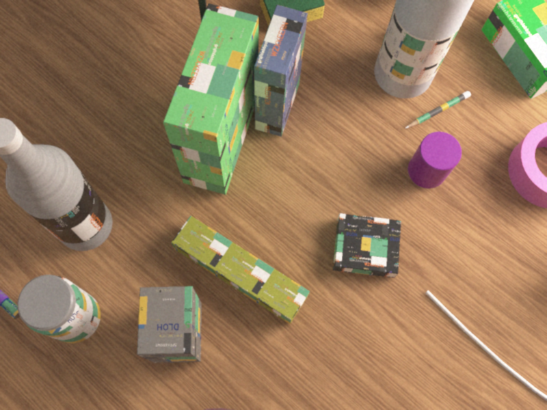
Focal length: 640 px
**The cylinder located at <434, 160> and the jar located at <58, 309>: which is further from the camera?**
the cylinder

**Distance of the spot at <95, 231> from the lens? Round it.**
82 cm

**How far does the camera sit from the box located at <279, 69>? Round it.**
76 cm

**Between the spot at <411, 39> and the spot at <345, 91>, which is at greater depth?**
the spot at <345, 91>

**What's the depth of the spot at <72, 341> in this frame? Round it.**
80 cm

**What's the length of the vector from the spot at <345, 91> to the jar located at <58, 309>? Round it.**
51 cm

